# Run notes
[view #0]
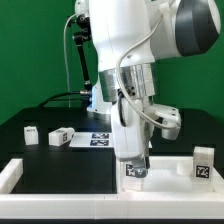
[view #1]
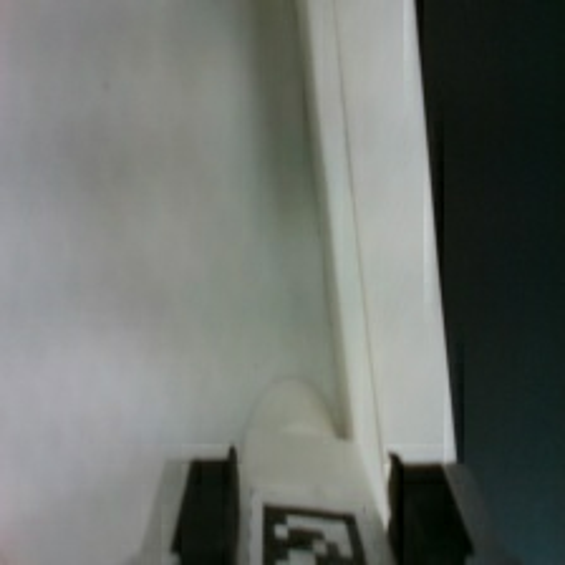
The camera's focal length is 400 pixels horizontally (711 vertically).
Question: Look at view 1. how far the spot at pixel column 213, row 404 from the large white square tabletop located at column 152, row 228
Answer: 3.9 cm

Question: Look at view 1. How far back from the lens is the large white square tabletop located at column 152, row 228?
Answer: 13.1 cm

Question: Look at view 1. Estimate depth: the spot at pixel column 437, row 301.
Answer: 11.0 cm

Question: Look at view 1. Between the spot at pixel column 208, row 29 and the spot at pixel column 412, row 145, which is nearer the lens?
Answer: the spot at pixel column 412, row 145

